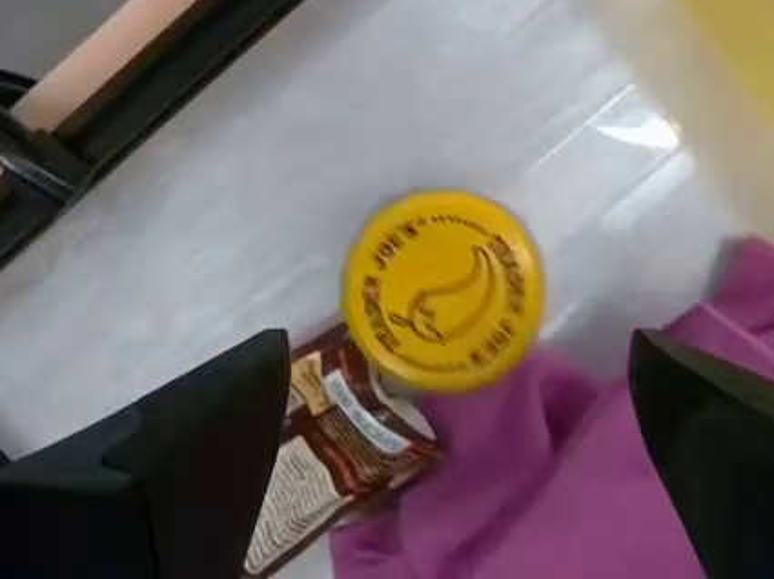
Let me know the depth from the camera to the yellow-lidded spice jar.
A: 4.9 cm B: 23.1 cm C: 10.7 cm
B: 23.1 cm

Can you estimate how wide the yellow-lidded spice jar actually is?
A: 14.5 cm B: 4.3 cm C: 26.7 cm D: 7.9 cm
D: 7.9 cm

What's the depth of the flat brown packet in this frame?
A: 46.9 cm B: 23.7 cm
B: 23.7 cm

